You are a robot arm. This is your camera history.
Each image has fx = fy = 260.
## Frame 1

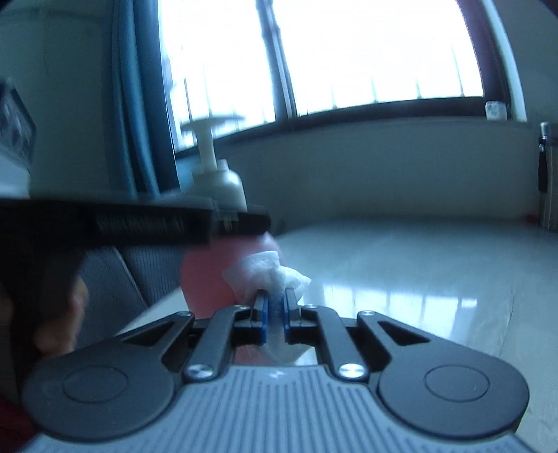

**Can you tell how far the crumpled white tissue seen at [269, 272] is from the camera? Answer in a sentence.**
Measured from the camera, the crumpled white tissue seen at [269, 272] is 13 centimetres away.

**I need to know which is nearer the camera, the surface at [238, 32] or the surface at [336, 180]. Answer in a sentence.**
Of the surface at [238, 32] and the surface at [336, 180], the lower depth value goes to the surface at [336, 180].

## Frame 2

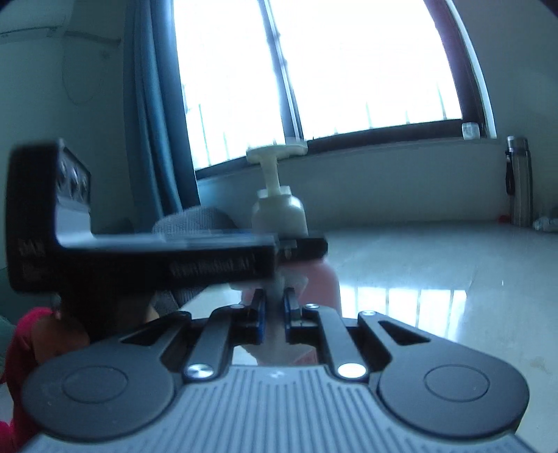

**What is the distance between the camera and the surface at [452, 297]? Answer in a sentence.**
The surface at [452, 297] sits 27 centimetres from the camera.

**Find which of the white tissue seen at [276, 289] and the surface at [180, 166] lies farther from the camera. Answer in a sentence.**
From the camera's viewpoint, the farther of the white tissue seen at [276, 289] and the surface at [180, 166] is the surface at [180, 166].

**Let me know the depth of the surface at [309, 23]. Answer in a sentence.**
The surface at [309, 23] sits 95 centimetres from the camera.

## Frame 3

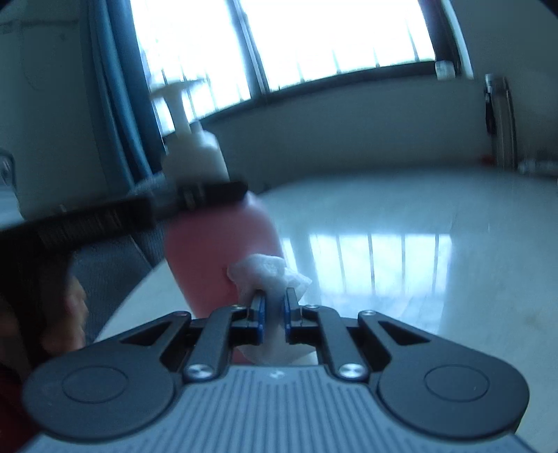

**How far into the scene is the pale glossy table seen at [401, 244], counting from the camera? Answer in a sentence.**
The distance between the camera and the pale glossy table seen at [401, 244] comes out to 29 centimetres.

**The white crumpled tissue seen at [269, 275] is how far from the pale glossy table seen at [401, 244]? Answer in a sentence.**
The 3D distance between the pale glossy table seen at [401, 244] and the white crumpled tissue seen at [269, 275] comes to 22 centimetres.

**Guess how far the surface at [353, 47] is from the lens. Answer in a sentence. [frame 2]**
The distance from the camera to the surface at [353, 47] is 89 centimetres.

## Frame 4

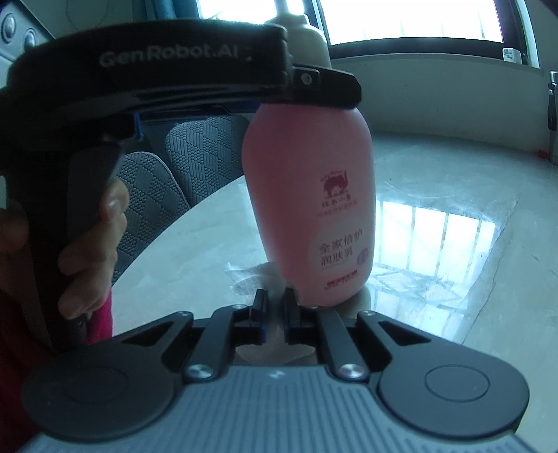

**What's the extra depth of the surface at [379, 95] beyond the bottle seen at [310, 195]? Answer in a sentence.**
Measured from the camera, the surface at [379, 95] sits behind the bottle seen at [310, 195] by 55 centimetres.

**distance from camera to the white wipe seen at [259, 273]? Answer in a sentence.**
The white wipe seen at [259, 273] is at a depth of 13 centimetres.

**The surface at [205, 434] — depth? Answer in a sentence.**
Judging by eye, the surface at [205, 434] is 4 centimetres from the camera.

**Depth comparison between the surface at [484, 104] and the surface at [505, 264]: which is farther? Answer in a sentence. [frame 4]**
Given the surface at [484, 104] and the surface at [505, 264], the farther one from the lens is the surface at [484, 104].

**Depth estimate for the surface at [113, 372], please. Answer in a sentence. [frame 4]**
The depth at the surface at [113, 372] is 5 centimetres.

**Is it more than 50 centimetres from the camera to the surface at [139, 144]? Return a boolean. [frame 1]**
true

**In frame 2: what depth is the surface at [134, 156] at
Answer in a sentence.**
The surface at [134, 156] sits 101 centimetres from the camera.

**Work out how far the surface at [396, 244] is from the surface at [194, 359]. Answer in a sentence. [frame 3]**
The actual distance between the surface at [396, 244] and the surface at [194, 359] is close to 28 centimetres.

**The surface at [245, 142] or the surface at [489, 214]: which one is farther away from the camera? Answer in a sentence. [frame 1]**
When the surface at [245, 142] and the surface at [489, 214] are compared by camera distance, the farther is the surface at [245, 142].

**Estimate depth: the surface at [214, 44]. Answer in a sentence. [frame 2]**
The range from the camera to the surface at [214, 44] is 113 centimetres.

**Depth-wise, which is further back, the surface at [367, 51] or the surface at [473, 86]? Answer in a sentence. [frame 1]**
Of the surface at [367, 51] and the surface at [473, 86], the one farther from the camera is the surface at [367, 51].

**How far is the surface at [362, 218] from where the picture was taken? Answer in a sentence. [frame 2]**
From the lens, the surface at [362, 218] is about 90 centimetres away.

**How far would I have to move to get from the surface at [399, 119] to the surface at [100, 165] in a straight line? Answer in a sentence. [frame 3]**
The direct distance between the surface at [399, 119] and the surface at [100, 165] works out to 125 centimetres.

